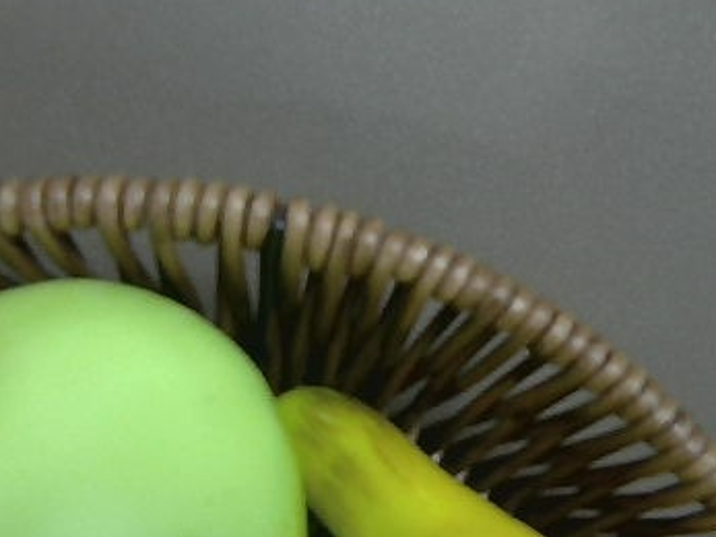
The distance from the camera to point 238,440 is 120 mm.
In this image, the depth of point 83,184 is roughly 129 mm.
In this image, the depth of point 219,277 is roughly 139 mm.
The distance from the camera to point 388,162 is 169 mm.
The distance between the lens and point 370,331 is 145 mm.
